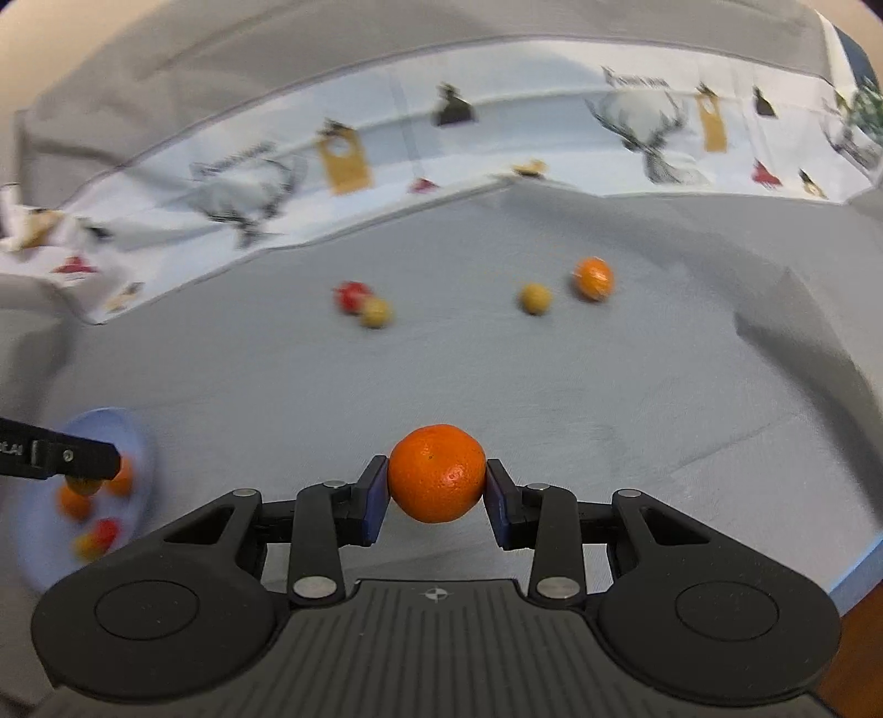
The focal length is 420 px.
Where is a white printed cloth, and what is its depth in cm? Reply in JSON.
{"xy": [442, 149], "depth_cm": 52.6}
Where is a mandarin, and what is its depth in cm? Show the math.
Pixel: (437, 471)
Endpoints: (387, 473), (485, 473)
Size in the image = 485 - 387 = 98 px
Actual size ≈ 3.0 cm
Distance from the camera = focal length × actual size / size in the image = 420 × 3.0 / 98 = 12.9 cm
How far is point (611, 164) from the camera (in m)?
0.511
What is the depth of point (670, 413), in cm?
26.1
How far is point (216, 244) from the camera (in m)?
0.532
